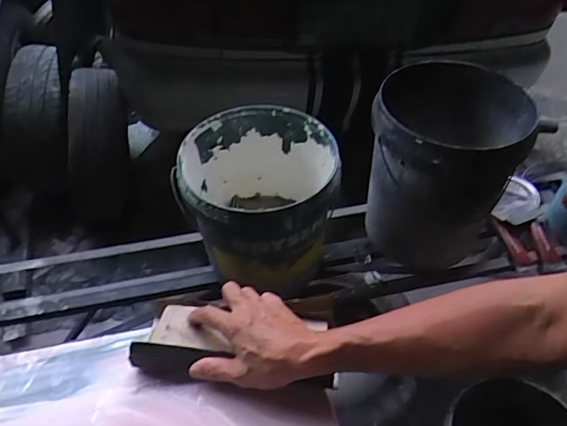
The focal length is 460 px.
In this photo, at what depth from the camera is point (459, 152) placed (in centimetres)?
78.6

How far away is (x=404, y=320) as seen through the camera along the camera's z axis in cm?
44.2

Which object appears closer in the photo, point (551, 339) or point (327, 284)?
point (551, 339)

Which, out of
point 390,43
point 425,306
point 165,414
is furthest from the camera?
point 390,43

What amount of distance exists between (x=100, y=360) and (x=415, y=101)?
2.245 feet

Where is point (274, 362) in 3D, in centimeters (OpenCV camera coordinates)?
(-0.9, 14.8, 46.0)

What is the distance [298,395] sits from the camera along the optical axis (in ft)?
1.651

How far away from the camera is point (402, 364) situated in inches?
17.04

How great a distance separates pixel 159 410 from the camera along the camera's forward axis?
496 mm

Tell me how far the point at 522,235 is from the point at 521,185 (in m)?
0.161

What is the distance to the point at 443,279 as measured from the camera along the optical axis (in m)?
1.044

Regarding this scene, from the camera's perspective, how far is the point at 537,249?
1.056 meters

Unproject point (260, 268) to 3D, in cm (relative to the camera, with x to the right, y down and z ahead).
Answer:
(-4.4, 10.6, 88.2)

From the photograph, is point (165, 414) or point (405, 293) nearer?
point (165, 414)

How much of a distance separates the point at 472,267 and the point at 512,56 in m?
0.726

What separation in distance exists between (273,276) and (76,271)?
0.987 m

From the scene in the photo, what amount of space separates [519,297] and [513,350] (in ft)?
0.150

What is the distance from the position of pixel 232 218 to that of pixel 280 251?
0.132 meters

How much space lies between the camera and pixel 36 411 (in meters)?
0.504

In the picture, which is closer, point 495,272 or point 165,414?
point 165,414

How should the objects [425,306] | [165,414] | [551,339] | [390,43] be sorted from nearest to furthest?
[551,339]
[425,306]
[165,414]
[390,43]

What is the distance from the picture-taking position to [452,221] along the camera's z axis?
921 mm

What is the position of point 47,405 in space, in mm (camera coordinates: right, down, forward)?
(-258, 211, 508)
